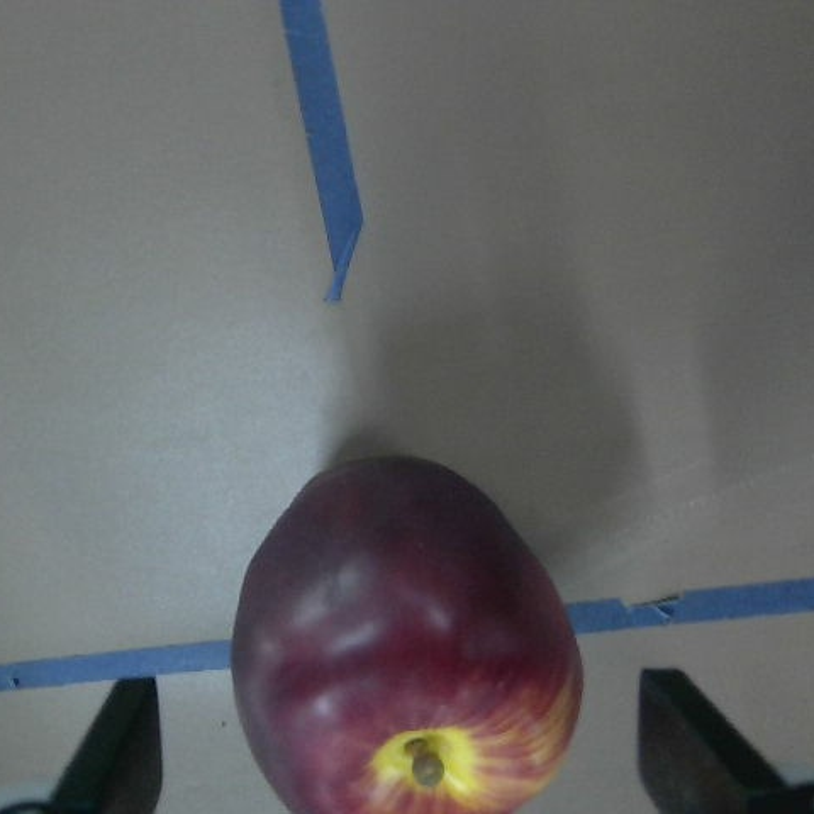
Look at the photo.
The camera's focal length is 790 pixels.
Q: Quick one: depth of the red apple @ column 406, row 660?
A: 15.6 cm.
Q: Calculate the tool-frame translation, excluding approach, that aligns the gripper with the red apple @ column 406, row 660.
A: 0.2 cm to the right, then 0.8 cm up.
